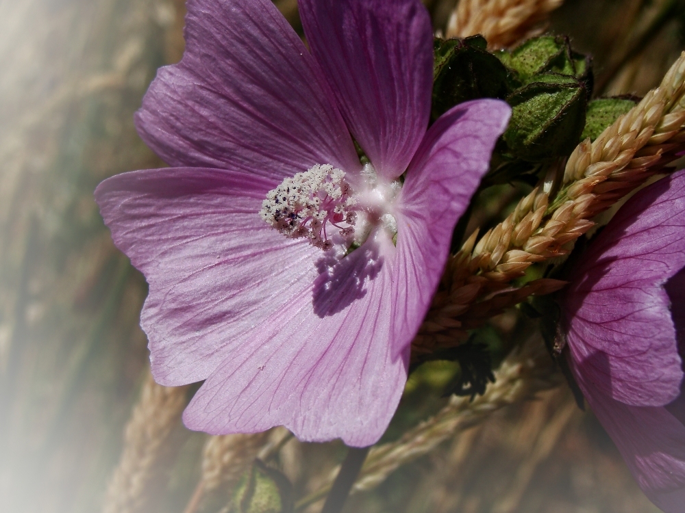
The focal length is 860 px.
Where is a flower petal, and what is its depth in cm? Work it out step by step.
Pixel: (439, 202)
Opposite edges: (396, 347), (476, 101)
Apparent size = sqrt((476 - 396)^2 + (347 - 101)^2) = 259 px
Physical size ≈ 2.6 cm
Distance from the camera = focal length * physical size / apparent size = 860 * 2.6 / 259 = 8.6 cm
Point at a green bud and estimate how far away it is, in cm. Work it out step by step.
Pixel: (546, 59)
Opposite edges: (496, 55), (591, 63)
Apparent size = sqrt((591 - 496)^2 + (63 - 55)^2) = 95 px
Physical size ≈ 1.1 cm
Distance from the camera = focal length * physical size / apparent size = 860 * 1.1 / 95 = 10.0 cm
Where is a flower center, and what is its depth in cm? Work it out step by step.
Pixel: (331, 206)
Opposite edges: (262, 208), (390, 206)
Apparent size = sqrt((390 - 262)^2 + (208 - 206)^2) = 128 px
Physical size ≈ 1.6 cm
Distance from the camera = focal length * physical size / apparent size = 860 * 1.6 / 128 = 10.8 cm
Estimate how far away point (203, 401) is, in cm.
10.0
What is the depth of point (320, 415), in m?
0.090
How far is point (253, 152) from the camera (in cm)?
10.8
